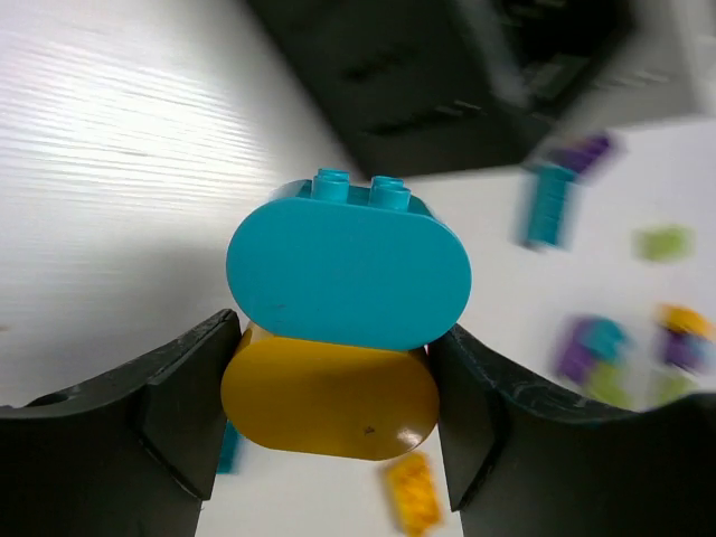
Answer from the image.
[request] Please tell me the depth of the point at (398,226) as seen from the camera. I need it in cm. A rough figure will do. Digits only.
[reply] 11
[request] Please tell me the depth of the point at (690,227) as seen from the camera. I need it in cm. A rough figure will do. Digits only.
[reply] 53
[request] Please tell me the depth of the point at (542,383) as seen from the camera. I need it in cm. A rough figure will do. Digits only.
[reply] 9
